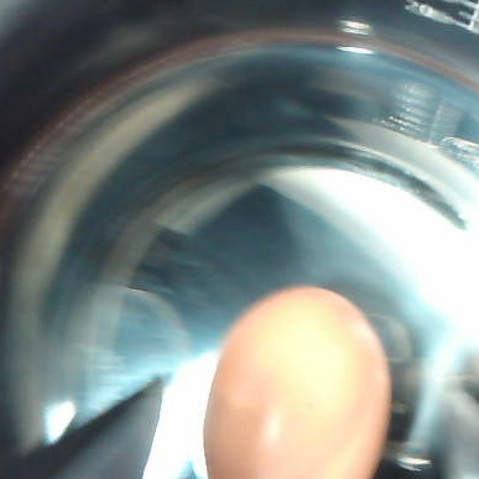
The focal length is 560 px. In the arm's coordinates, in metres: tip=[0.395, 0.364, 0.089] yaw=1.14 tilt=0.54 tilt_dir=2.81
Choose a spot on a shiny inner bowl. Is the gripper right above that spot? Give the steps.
Shiny inner bowl: at (133, 232)
Going straight down, the gripper lands at: (315, 386)
Error right in the image: about -0.061 m
Error up in the image: about 0.047 m
Image right, in the arm's axes = (cos(yaw), sin(yaw)) = (cos(1.14), sin(1.14)) = (0.418, 0.909)
Image up, in the arm's axes = (-sin(yaw), cos(yaw)) = (-0.909, 0.418)
Move = error right * image right + error up * image up = -0.061 * (0.418, 0.909) + 0.047 * (-0.909, 0.418) = (-0.068, -0.036) m
Target = tip + move = (0.395, 0.364) + (-0.068, -0.036) = (0.327, 0.328) m
Length of the move = sqrt((-0.068)^2 + (-0.036)^2) = 0.077 m
Lined up (within 0.02 m)? 0.077 >= 0.02, so no
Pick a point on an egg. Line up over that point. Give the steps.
Egg: at (297, 414)
Going straight down, the gripper lands at: (315, 386)
Error right in the image: about -0.003 m
Error up in the image: about -0.005 m
Image right, in the arm's axes = (cos(yaw), sin(yaw)) = (cos(1.14), sin(1.14)) = (0.418, 0.909)
Image up, in the arm's axes = (-sin(yaw), cos(yaw)) = (-0.909, 0.418)
Move = error right * image right + error up * image up = -0.003 * (0.418, 0.909) + (-0.005) * (-0.909, 0.418) = (0.003, -0.005) m
Target = tip + move = (0.395, 0.364) + (0.003, -0.005) = (0.398, 0.359) m
Length of the move = sqrt(0.003^2 + (-0.005)^2) = 0.006 m
Already lined up (within 0.02 m)? 0.006 < 0.02, so yes
